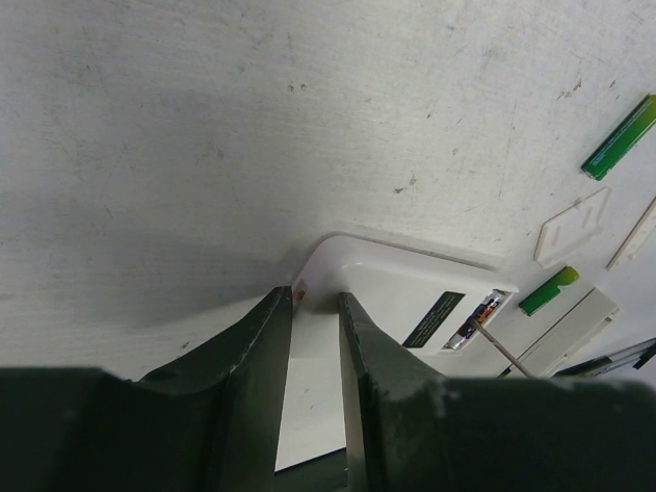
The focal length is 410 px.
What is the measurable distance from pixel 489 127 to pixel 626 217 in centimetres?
18.5

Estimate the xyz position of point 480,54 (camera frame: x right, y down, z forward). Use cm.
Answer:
(4.8, -6.1, 12.9)

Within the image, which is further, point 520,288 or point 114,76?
point 520,288

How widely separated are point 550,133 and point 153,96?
157mm

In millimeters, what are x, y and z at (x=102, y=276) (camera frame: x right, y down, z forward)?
(-64, 9, 116)

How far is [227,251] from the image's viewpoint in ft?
0.431

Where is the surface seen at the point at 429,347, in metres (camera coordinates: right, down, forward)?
(0.052, 0.052, 0.209)

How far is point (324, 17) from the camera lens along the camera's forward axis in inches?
3.93

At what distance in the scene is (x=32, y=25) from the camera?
76 millimetres

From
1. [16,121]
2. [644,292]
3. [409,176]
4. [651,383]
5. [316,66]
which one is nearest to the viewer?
[16,121]

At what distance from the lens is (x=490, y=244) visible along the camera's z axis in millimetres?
208

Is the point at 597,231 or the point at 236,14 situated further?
the point at 597,231

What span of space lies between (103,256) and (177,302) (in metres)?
0.030

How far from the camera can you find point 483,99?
0.142 m

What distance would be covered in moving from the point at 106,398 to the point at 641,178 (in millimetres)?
299

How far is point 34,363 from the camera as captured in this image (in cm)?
12.4

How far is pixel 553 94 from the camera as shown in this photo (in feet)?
0.516

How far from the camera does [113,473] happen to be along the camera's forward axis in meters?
0.037

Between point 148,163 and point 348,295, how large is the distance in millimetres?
72

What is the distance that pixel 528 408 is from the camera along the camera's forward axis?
0.104ft

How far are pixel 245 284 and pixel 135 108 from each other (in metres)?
0.070

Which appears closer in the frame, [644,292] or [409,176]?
[409,176]

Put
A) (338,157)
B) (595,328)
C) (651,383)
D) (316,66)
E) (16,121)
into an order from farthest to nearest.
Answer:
(651,383) > (595,328) > (338,157) > (316,66) > (16,121)
